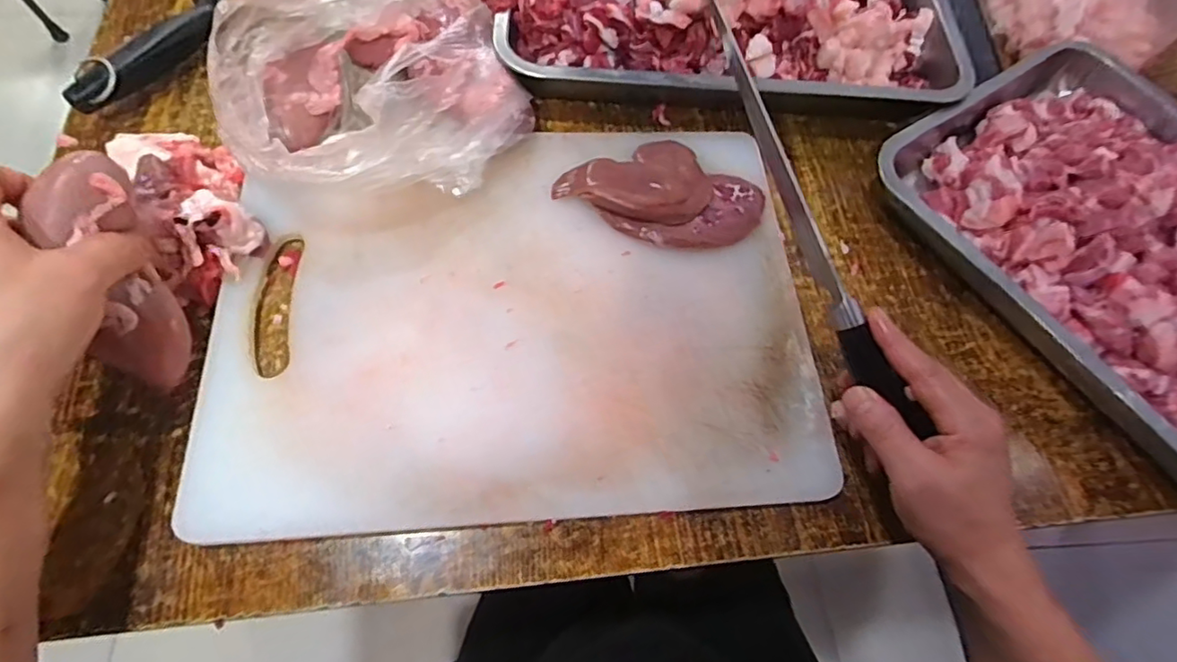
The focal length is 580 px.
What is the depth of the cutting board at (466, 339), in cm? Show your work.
Endpoints: (170, 516), (842, 465)
True size ~ 45.6 cm
Size in pixels = sqrt((842 - 170)**2 + (516 - 465)**2) = 674 px
Distance = focal length * true size / size in pixels = 580 * 45.6 / 674 = 39.2 cm
